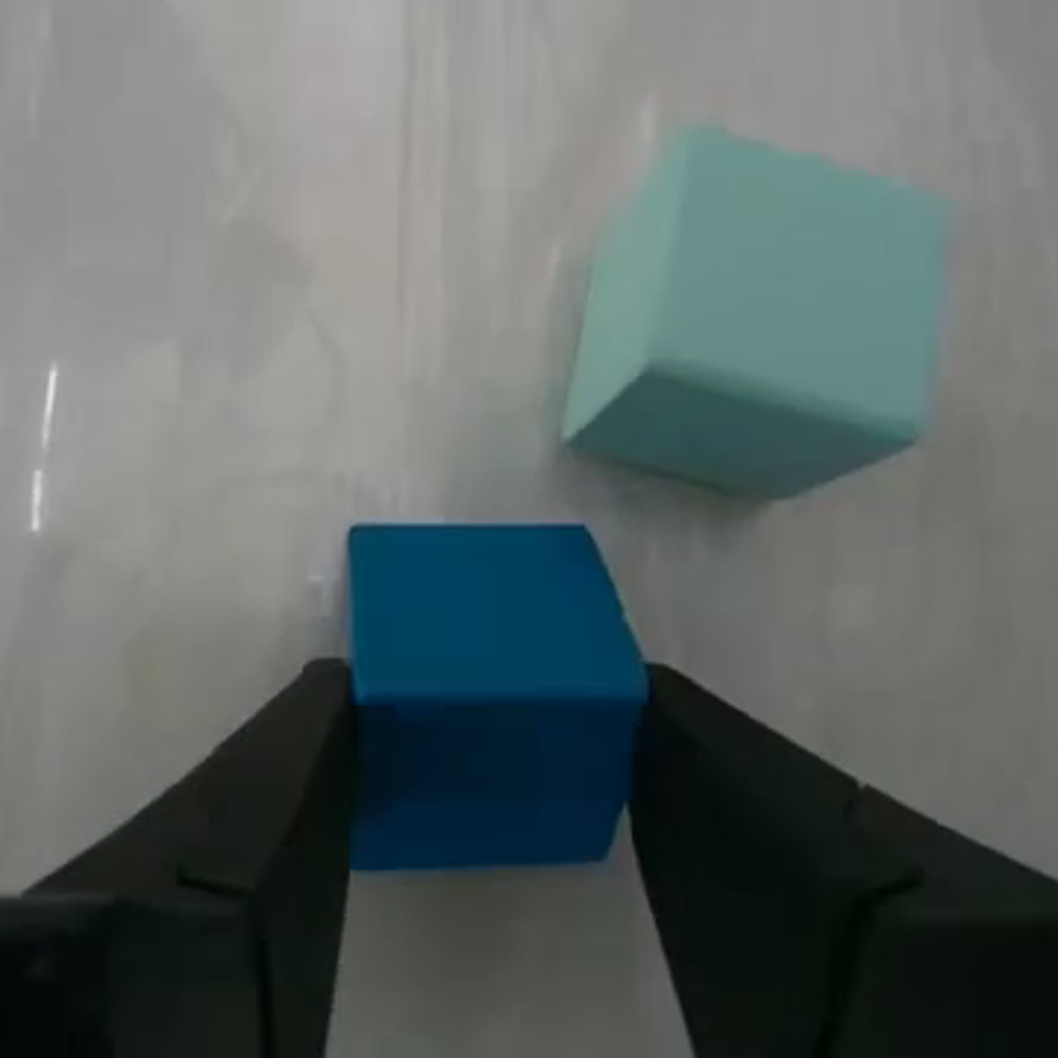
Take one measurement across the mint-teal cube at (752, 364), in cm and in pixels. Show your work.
Actual size ≈ 3.7 cm
Edge pixels: (718, 488), (811, 154)
Size in the image = √((811 − 718)² + (488 − 154)²) = 347 px
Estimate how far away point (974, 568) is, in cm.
12.1
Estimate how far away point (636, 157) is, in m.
0.124
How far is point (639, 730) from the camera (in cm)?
9.4
